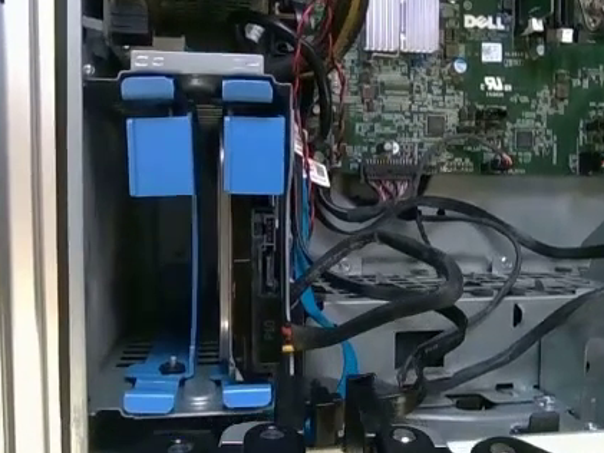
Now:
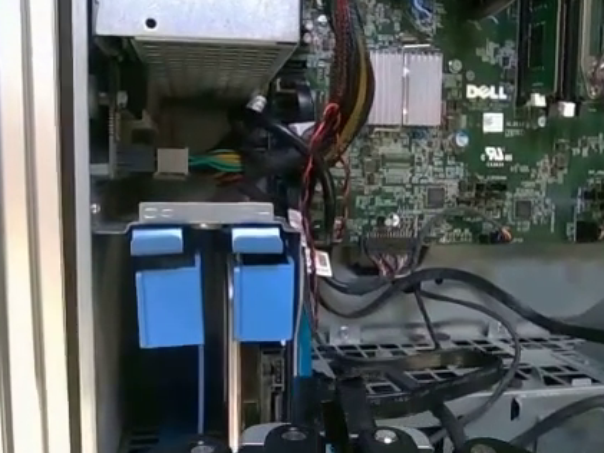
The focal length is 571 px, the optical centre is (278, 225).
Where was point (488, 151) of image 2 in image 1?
[487, 81]
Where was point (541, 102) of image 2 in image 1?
[539, 26]
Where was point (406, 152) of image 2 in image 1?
[405, 80]
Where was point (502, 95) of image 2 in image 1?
[500, 25]
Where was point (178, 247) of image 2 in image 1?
[169, 92]
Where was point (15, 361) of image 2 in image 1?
[15, 287]
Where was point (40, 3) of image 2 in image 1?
out of view
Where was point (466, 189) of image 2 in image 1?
[466, 119]
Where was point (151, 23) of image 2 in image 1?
out of view
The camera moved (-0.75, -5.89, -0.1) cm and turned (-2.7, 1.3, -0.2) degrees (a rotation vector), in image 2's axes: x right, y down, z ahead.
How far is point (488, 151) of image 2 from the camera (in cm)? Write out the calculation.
Match in image 1: (487, 81)
Lens distortion: small
Corrected for the turn = (487, 81) rotated by (2.7, -1.3, 0.2) degrees = (476, 54)
Parallax in y = 54 - 151 = -97 px
Pixels from centre = 54 - 225 = -171 px
Depth = (focal length * move down - pixels from centre * move ahead) / parallax = (571 * (-5.89) - (-171) * (-0.1)) / (-97) = (-3363.19 - 17.1) / (-97) = -3380.29 / (-97) = 34.8 cm
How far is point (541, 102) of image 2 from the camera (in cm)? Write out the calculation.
Match in image 1: (539, 26)
Lens distortion: small
Corrected for the turn = (539, 26) rotated by (2.7, -1.3, 0.2) degrees = (529, -2)
Parallax in y = -2 - 102 = -104 px
Pixels from centre = -2 - 225 = -227 px
Depth = (focal length * move down - pixels from centre * move ahead) / parallax = (571 * (-5.89) - (-227) * (-0.1)) / (-104) = (-3363.19 - 22.7) / (-104) = -3385.89 / (-104) = 32.6 cm
